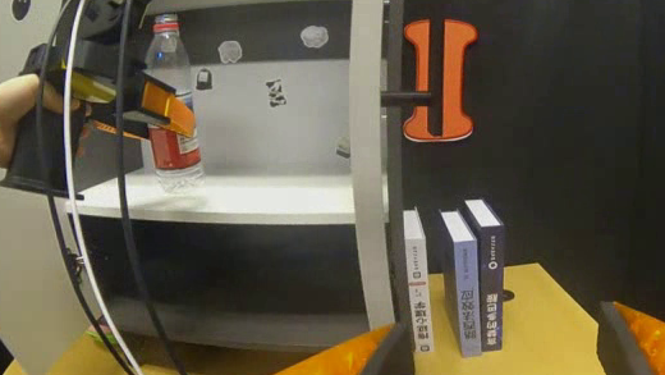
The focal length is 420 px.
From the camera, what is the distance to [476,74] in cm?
89.2

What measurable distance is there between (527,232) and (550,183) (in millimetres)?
161

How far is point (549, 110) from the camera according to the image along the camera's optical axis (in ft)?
2.890

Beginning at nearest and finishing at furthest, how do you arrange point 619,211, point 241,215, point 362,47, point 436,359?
1. point 362,47
2. point 241,215
3. point 436,359
4. point 619,211

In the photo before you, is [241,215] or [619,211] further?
[619,211]

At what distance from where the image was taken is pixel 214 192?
604 millimetres

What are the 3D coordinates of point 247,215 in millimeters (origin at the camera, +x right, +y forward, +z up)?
(-106, 493, -39)

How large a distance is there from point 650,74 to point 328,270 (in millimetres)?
960

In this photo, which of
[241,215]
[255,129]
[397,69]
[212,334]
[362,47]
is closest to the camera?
[362,47]

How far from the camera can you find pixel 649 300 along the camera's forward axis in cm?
85.5

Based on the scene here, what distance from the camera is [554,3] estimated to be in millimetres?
806

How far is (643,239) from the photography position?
2.834 feet

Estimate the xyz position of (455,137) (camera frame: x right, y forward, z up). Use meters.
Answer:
(0.292, 0.932, 0.135)

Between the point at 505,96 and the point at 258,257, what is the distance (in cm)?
71.1

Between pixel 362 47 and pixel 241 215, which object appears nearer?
pixel 362 47

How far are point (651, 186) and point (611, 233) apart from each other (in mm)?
197

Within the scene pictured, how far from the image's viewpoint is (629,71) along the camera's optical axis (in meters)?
0.804

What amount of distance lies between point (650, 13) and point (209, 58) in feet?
3.557

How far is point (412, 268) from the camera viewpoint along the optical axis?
0.631m

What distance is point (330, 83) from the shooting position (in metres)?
0.745

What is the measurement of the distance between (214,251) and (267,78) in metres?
0.432

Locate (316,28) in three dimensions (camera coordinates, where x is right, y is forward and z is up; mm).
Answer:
(-48, 720, 328)
